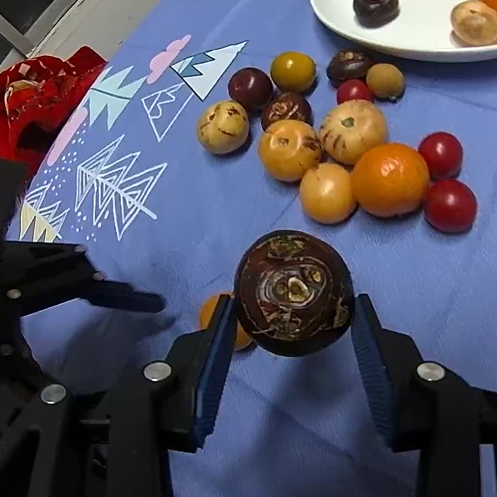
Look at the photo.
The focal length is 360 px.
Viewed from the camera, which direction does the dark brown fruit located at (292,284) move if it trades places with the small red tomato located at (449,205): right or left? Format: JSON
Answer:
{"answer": "right"}
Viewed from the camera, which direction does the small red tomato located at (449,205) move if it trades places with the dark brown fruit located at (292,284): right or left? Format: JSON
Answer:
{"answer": "left"}
